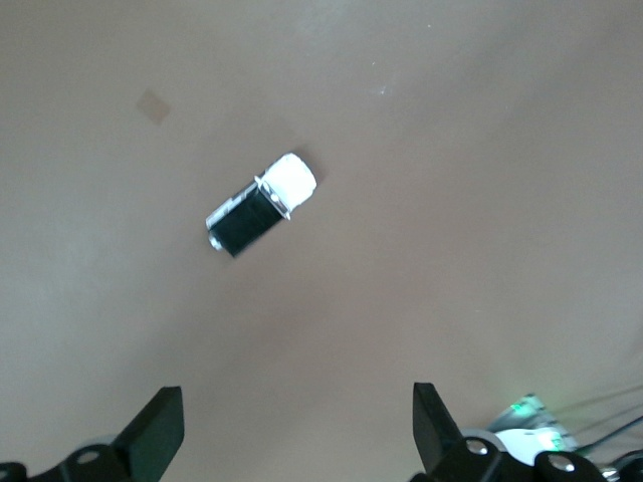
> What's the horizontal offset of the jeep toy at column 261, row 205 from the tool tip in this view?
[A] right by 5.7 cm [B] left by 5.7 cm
B
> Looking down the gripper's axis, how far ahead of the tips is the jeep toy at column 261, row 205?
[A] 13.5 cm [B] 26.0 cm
B
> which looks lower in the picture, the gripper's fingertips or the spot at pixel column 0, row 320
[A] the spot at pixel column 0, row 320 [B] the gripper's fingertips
B
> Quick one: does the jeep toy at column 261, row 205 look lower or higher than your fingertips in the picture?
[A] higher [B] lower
A
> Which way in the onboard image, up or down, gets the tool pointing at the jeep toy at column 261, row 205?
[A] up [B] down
A
